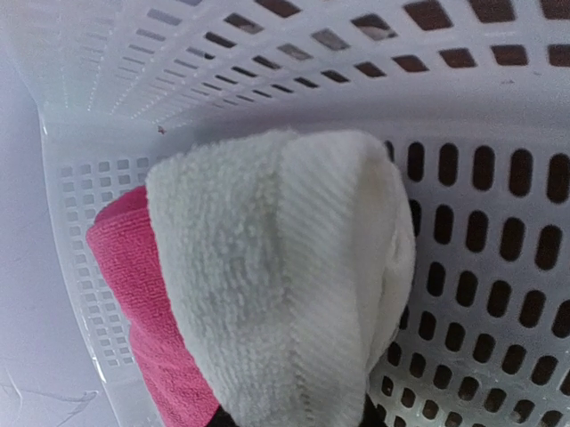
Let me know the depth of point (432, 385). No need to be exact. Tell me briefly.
That's 8 centimeters.

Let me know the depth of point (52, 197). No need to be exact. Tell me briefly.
That's 17 centimeters.

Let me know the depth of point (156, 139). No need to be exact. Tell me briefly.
That's 19 centimeters.

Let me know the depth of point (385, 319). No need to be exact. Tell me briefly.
That's 7 centimeters.

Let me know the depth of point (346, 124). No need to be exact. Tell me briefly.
That's 9 centimeters.

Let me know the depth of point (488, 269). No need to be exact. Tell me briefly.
That's 6 centimeters.

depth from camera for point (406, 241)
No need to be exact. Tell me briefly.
Depth: 6 centimeters.

